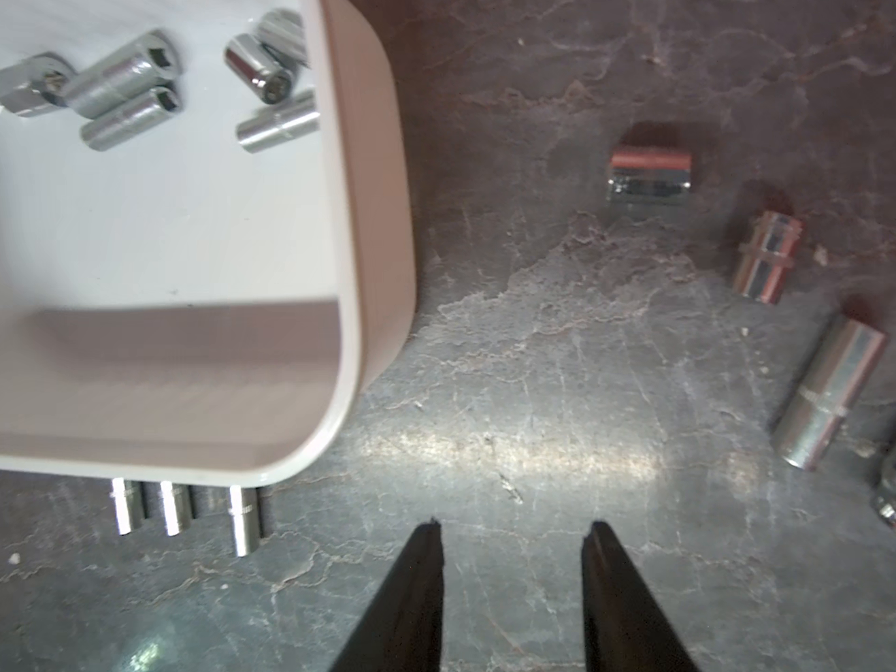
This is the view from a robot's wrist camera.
**Along the direction of approach, how far does the thin socket at [139, 65] lie ahead of the tips? Roughly is fine.**
6 in

**How far do I need to slide sideways to line up with the thin socket at [139, 65]? Roughly is fine.**
Left by 6 in

**I need to center on the short socket at [30, 82]. Shift left or right?**
Left

**Tell me the along-axis distance from the gripper's tips to the short socket at [30, 82]. Roughly is fine.**
6 in

**wrist camera vertical offset from the tool axis to the thin socket at [139, 65]
Roughly is fine.**
Up by 3 in

